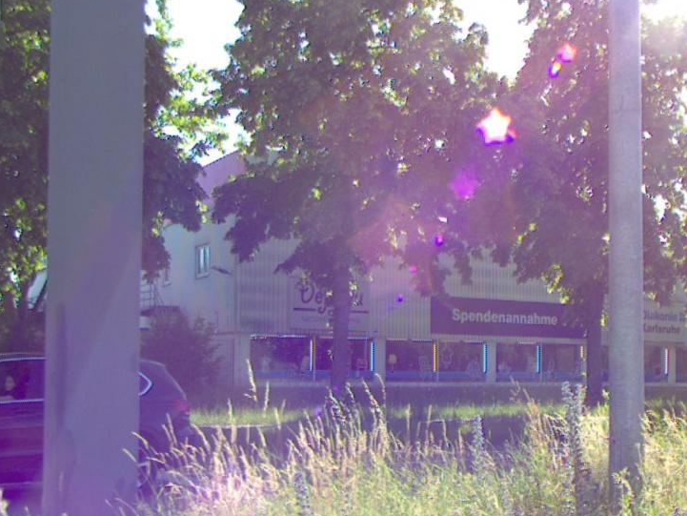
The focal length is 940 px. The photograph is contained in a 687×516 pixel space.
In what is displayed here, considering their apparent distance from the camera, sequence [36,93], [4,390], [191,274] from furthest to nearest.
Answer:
[191,274] → [4,390] → [36,93]

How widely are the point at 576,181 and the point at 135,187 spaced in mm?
31083

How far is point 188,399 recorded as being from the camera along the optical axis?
1212 centimetres

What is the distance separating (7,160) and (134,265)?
14.9m

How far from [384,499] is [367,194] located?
73.3 feet

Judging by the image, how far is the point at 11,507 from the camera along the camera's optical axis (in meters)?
9.69

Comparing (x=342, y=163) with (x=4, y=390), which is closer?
(x=4, y=390)

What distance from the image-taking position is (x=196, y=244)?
38.0 meters

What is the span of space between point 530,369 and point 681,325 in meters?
10.1

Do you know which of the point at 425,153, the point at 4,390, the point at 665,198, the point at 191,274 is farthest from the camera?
the point at 191,274

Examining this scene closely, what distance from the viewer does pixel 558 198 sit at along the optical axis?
1120 inches

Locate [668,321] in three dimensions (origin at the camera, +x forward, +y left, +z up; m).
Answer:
(45.83, -15.97, -3.06)

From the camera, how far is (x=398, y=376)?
1488 inches

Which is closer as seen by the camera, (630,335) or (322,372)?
(630,335)

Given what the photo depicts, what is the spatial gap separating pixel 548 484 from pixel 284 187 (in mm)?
20693

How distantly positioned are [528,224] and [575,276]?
620cm

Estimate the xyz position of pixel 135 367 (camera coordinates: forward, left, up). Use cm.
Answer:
(529, 117, -60)

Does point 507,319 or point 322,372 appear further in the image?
point 507,319

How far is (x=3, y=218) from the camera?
23.9 meters

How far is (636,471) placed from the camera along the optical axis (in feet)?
18.2

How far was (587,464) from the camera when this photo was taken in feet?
21.6

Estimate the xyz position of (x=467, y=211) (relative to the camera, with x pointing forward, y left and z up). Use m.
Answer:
(25.66, -3.36, 1.17)

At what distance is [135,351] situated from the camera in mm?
5302
